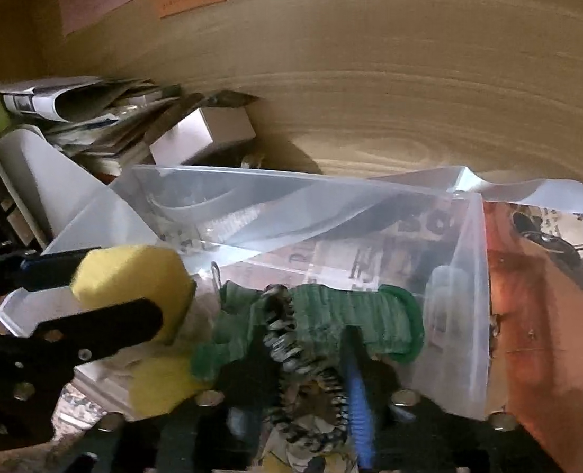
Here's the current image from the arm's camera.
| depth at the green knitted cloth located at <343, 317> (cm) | 15 |
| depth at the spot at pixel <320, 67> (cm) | 25 |
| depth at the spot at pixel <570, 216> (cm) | 22 |
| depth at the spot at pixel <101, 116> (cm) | 25 |
